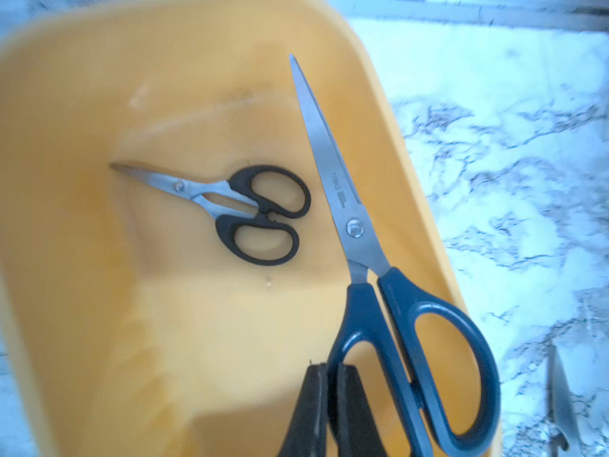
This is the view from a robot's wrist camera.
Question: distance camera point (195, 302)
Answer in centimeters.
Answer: Around 16.3cm.

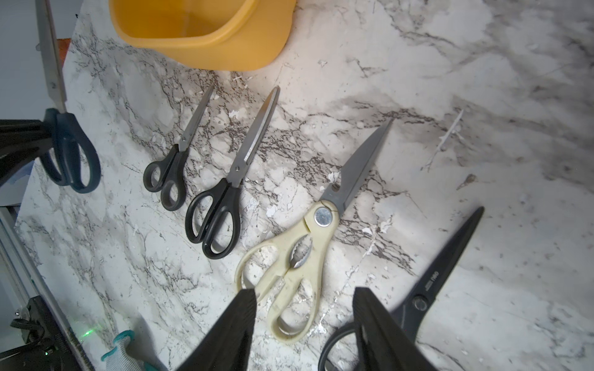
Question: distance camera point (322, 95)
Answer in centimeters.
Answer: Around 17.6cm.

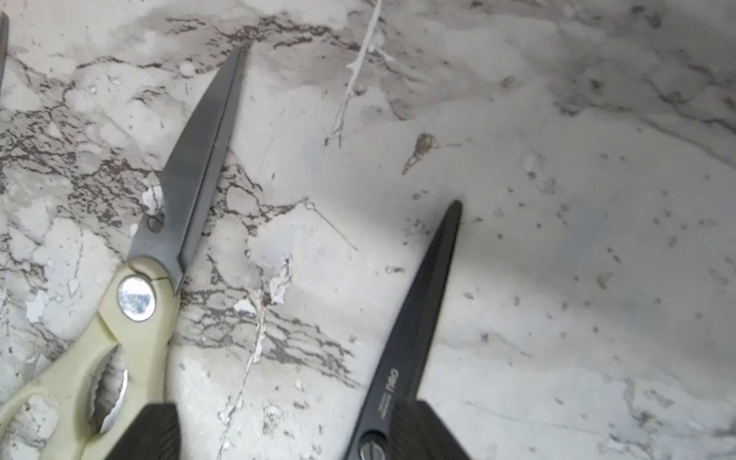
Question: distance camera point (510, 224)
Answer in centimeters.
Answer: Around 14.8cm.

